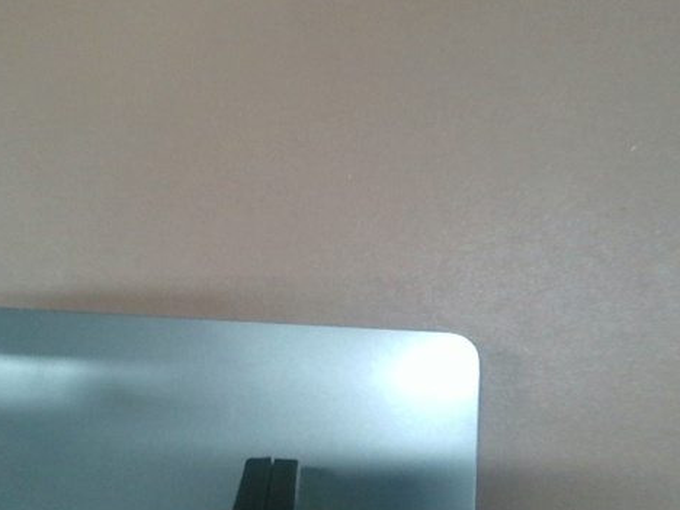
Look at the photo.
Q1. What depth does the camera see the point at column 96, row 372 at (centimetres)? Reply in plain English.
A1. The point at column 96, row 372 lies at roughly 21.2 centimeters from the camera.

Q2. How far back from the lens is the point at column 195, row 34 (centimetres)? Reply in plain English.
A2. The range from the camera to the point at column 195, row 34 is 25.6 centimeters.

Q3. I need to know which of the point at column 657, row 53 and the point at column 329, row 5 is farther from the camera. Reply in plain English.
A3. Between the point at column 657, row 53 and the point at column 329, row 5, the one lying at greater depth is the point at column 329, row 5.

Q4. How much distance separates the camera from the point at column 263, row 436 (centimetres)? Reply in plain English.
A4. The camera sees the point at column 263, row 436 at a depth of 19.4 centimeters.

